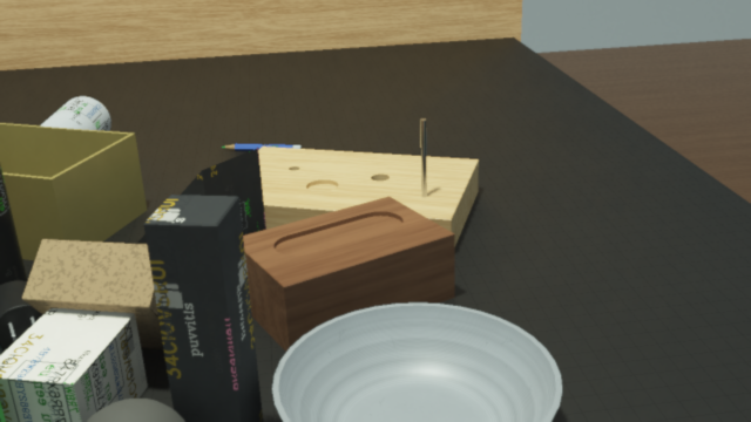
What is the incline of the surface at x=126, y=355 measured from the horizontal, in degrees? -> 90°
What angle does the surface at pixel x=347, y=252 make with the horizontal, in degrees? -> 0°
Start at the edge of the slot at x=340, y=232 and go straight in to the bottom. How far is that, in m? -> 0.004 metres
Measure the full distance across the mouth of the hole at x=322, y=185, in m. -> 0.027 metres
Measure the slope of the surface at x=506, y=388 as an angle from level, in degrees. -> 40°
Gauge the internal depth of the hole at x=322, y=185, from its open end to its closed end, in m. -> 0.004 metres
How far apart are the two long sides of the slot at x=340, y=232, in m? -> 0.034 metres
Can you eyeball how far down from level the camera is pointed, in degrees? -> 24°
